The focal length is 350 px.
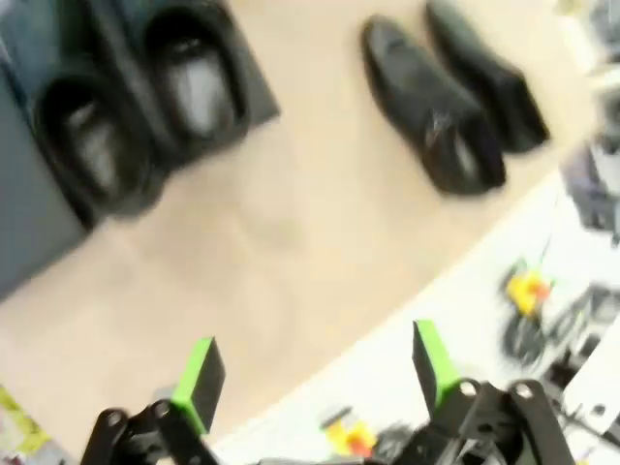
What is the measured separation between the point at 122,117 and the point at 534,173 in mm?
605

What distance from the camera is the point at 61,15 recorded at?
17.8 cm

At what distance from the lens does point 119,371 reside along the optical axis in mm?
372

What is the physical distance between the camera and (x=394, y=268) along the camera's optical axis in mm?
460

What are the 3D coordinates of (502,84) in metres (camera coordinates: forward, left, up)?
(0.378, -0.245, 0.199)

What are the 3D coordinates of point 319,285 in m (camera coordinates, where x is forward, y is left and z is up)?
(0.432, -0.008, -0.058)

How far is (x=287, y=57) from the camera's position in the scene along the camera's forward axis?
382mm

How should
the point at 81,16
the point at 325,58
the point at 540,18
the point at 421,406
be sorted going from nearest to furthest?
the point at 81,16 < the point at 325,58 < the point at 540,18 < the point at 421,406

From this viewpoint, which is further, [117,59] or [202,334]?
[202,334]

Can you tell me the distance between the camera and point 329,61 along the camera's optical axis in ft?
1.302

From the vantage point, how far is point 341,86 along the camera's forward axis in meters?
0.405

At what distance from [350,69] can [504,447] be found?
0.427 meters

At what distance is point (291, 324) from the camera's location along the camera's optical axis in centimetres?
42.8

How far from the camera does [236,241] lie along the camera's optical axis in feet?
1.297

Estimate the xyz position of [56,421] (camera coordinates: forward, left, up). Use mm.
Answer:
(349, 360, -258)

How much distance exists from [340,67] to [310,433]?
635 millimetres

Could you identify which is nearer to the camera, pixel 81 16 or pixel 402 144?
pixel 81 16

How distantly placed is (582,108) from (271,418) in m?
0.898

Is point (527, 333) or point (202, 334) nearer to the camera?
point (202, 334)

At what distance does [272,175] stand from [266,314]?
0.165m

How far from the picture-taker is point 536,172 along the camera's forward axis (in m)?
0.522

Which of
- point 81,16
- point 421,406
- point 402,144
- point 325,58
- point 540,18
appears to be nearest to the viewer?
point 81,16

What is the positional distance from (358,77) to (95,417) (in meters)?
0.570
